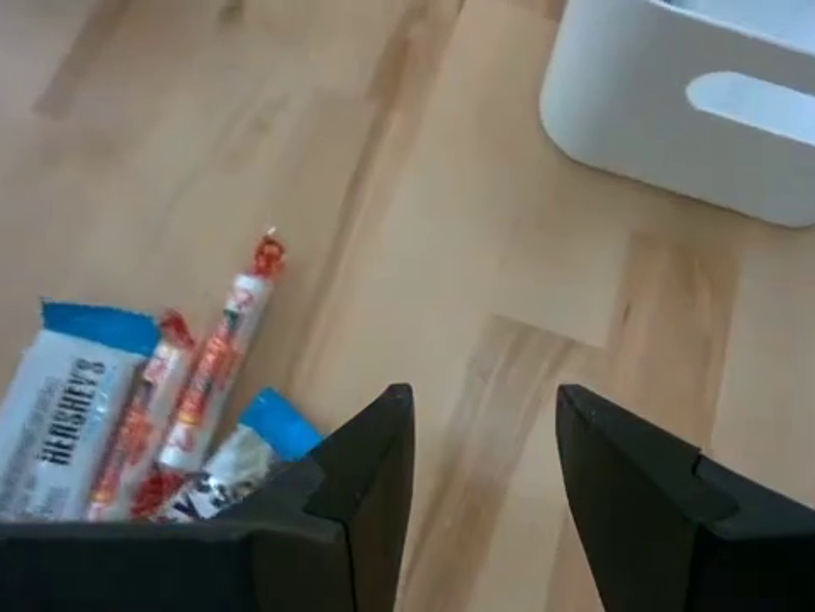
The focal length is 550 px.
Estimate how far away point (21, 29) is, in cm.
19.9
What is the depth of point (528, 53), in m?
0.219
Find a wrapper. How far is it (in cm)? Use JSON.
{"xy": [56, 415], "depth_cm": 15.6}
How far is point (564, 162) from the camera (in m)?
0.207
